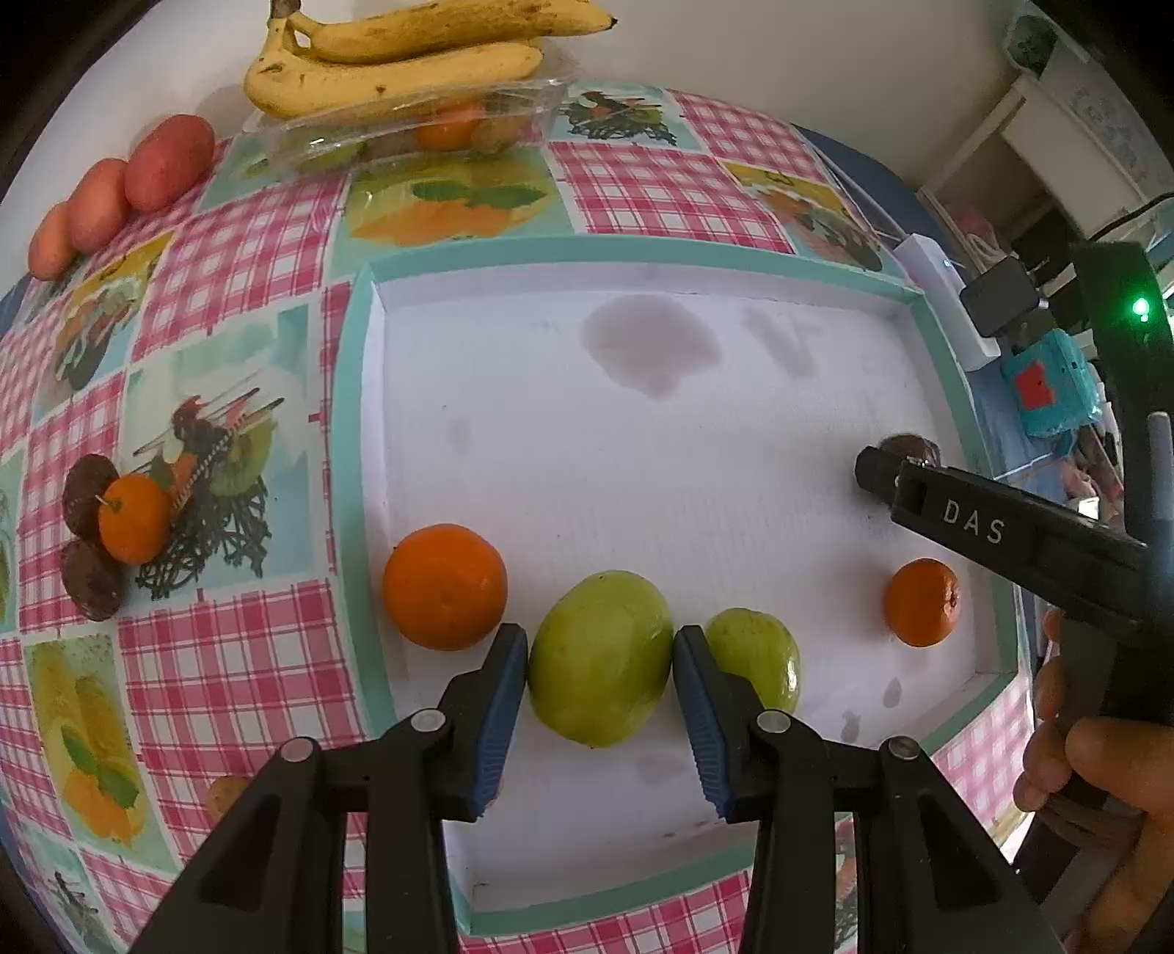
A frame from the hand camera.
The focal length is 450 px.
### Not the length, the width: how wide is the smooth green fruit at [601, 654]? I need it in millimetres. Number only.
36

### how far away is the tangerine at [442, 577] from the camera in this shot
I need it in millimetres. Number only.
112

